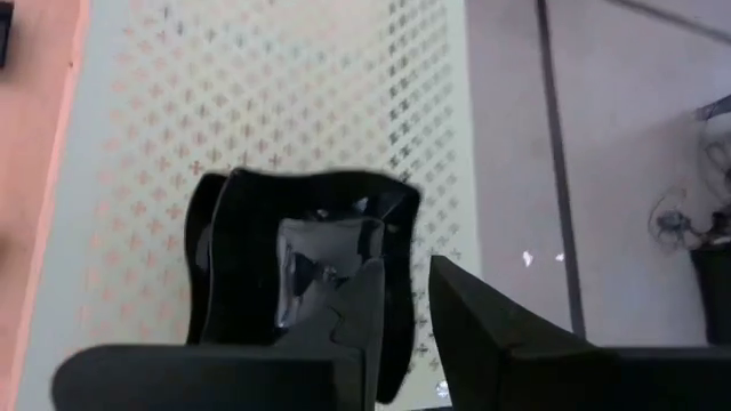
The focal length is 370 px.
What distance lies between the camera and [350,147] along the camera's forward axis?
0.224 m

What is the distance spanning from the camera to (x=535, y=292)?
1445 mm

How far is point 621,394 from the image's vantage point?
36 millimetres

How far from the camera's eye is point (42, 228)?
0.953 feet

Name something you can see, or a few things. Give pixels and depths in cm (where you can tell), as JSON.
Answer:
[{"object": "wavy plate", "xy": [247, 257], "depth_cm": 15.8}, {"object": "glossy black dish", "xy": [296, 263]}]

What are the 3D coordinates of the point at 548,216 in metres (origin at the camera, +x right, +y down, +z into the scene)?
(0.765, 0.032, 1.546)

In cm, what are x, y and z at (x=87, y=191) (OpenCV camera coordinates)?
(-13.3, -0.8, 17.5)

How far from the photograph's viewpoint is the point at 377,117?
23.4 centimetres

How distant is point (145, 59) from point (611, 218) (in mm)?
1912

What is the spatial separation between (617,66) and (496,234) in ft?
4.010

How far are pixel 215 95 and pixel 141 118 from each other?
0.039 meters

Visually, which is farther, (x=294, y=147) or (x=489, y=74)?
(x=489, y=74)

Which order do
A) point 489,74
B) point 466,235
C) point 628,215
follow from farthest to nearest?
point 628,215, point 489,74, point 466,235

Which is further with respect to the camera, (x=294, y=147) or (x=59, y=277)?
(x=294, y=147)

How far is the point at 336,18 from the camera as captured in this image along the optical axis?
238mm

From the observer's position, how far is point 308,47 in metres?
0.228

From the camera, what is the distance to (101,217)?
0.175 m

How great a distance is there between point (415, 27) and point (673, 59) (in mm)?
2552
